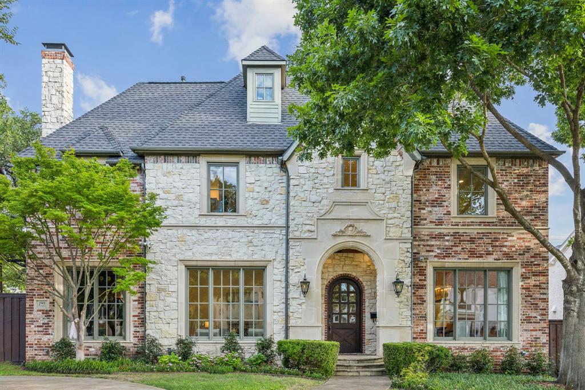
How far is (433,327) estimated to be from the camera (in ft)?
44.4

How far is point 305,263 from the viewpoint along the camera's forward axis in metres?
13.3

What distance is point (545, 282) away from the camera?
535 inches

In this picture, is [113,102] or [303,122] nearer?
[303,122]

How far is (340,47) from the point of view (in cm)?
955

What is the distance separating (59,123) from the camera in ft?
51.6

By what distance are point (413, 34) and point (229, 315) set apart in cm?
872

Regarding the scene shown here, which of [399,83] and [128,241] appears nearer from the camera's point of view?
[399,83]

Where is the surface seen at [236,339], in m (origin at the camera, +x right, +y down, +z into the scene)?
(-1.45, 3.77, 13.32)

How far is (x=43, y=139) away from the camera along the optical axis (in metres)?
14.8

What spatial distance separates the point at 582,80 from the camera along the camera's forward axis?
10305mm

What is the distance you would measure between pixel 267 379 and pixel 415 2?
315 inches

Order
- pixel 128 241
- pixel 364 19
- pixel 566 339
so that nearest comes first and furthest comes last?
pixel 364 19
pixel 566 339
pixel 128 241

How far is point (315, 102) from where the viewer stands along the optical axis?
1036 centimetres

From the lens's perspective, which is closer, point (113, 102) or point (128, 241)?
point (128, 241)

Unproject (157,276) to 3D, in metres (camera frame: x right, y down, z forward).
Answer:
(-3.54, 2.13, 13.41)

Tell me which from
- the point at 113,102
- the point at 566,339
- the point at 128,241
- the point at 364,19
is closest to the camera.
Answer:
the point at 364,19

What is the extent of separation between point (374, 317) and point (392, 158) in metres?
4.42

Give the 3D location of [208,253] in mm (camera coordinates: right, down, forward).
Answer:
(-2228, 1533, 13531)

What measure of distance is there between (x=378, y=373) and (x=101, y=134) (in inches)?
389

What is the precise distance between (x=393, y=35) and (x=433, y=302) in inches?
314

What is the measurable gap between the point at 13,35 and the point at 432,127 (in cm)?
755

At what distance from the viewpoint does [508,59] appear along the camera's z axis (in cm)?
900
